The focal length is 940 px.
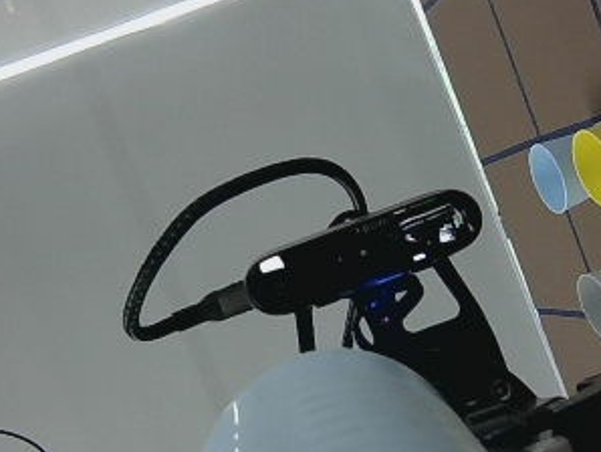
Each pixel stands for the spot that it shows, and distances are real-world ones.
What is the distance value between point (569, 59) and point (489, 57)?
20.8cm

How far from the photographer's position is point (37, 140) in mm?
2285

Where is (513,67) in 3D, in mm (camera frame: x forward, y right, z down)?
(1148, 258, -191)

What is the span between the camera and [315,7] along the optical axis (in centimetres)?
235.2

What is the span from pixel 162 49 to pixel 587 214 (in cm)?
144.5

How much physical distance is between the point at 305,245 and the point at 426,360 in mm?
56

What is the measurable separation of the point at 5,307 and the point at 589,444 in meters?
2.158

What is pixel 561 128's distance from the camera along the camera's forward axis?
3.584 ft

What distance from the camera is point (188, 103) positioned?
232.2 cm

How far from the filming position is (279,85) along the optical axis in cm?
234.4

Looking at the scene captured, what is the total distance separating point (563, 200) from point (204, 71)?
4.922 feet

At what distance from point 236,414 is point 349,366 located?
26 mm

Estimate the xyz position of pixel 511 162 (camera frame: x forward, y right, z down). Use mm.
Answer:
(1269, 285, -85)

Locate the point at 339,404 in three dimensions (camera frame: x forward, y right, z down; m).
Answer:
(0.178, 0.008, 0.034)

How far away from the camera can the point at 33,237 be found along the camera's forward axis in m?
2.279

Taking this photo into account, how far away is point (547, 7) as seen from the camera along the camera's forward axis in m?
1.011

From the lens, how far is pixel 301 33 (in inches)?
92.50

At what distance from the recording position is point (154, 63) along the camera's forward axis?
231.5 cm
